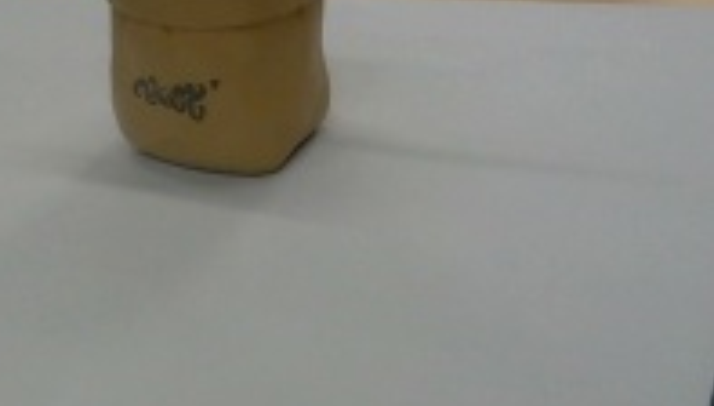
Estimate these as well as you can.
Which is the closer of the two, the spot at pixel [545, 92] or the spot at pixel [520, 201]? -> spot at pixel [520, 201]
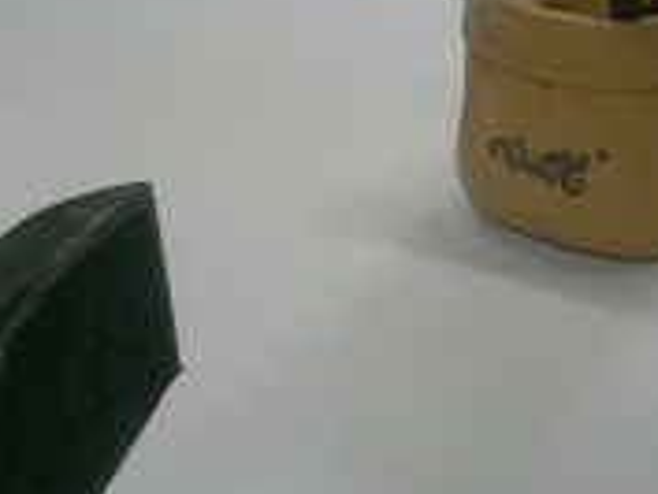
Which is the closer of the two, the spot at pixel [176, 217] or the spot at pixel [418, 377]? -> spot at pixel [418, 377]
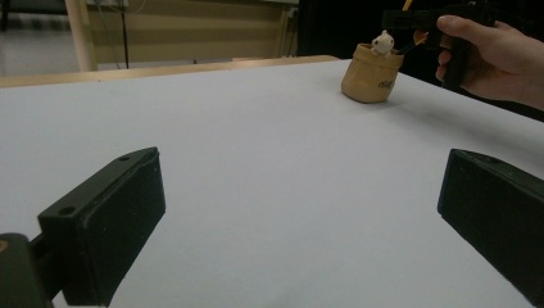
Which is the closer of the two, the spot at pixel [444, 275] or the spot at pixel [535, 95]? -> spot at pixel [444, 275]
